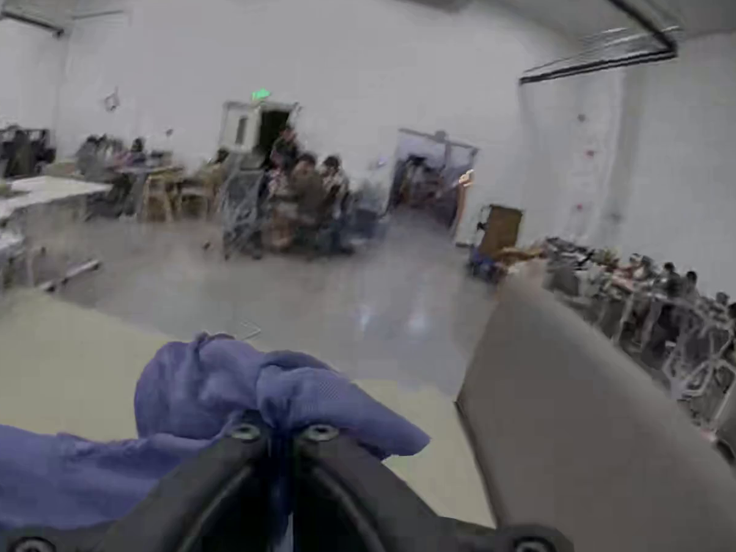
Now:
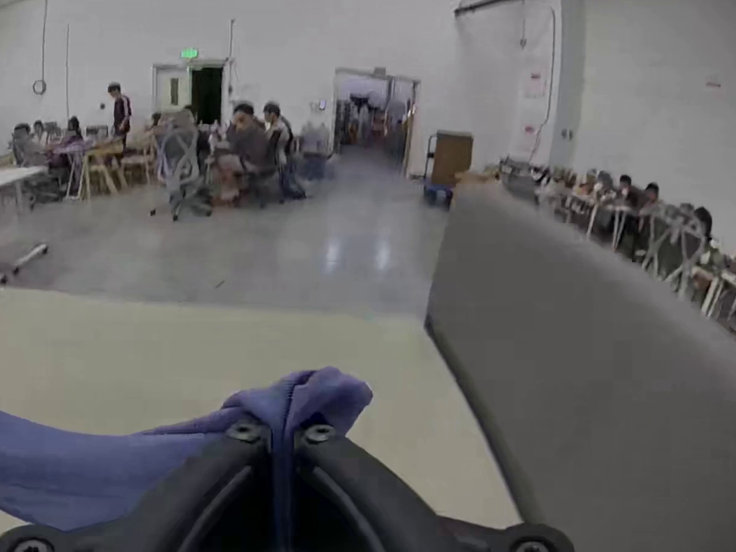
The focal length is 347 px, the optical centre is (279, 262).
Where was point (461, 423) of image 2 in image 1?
[476, 498]
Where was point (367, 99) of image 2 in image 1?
[424, 159]
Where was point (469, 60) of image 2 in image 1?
[527, 133]
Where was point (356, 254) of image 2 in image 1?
[397, 319]
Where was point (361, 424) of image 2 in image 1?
hidden
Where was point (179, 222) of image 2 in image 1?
[229, 261]
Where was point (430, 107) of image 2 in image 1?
[485, 177]
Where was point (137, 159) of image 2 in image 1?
[195, 191]
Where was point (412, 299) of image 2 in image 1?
[446, 370]
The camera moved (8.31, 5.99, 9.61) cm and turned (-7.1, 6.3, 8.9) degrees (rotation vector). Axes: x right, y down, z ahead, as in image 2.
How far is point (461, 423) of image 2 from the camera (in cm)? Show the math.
Same point in image 1: (476, 498)
Lens distortion: too large to triangulate
Depth ≈ 73.0 cm
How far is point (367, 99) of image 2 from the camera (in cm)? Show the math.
Same point in image 1: (424, 159)
Lens distortion: too large to triangulate
Depth ≈ 627.8 cm
